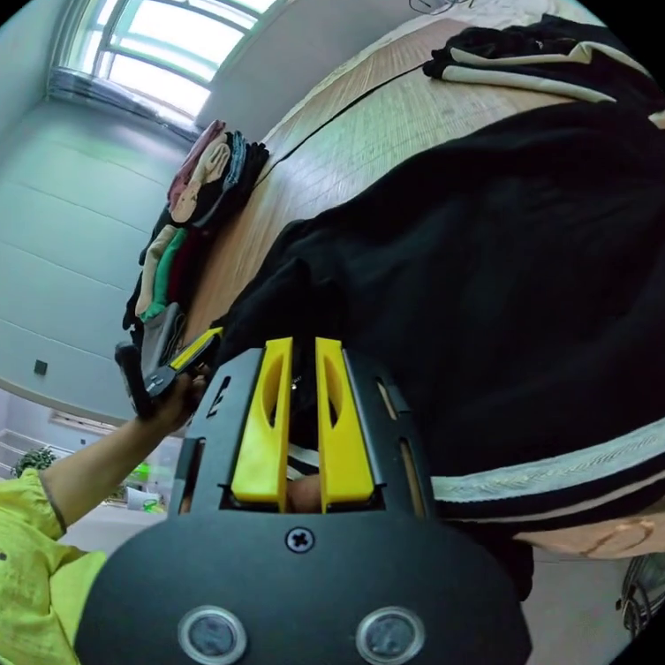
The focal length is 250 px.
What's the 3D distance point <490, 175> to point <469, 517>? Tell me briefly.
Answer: The estimated distance from point <469, 517> to point <490, 175> is 10.3 inches.
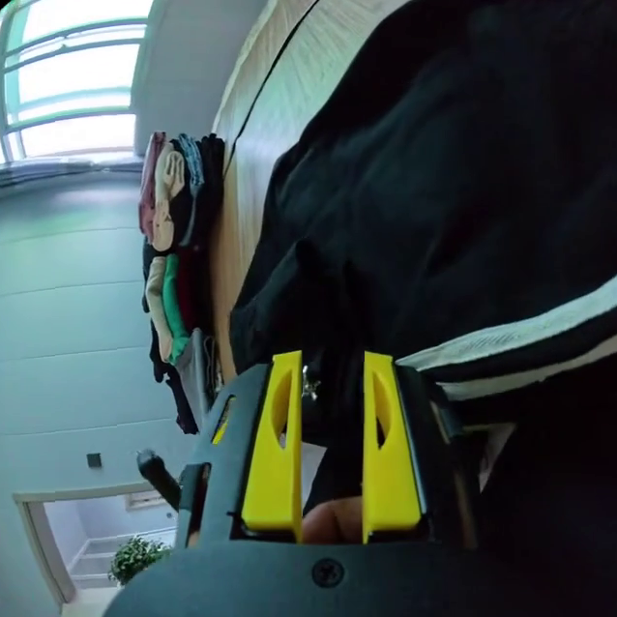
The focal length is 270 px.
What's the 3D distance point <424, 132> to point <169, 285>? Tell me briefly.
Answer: The estimated distance from point <169, 285> to point <424, 132> is 48.0 inches.
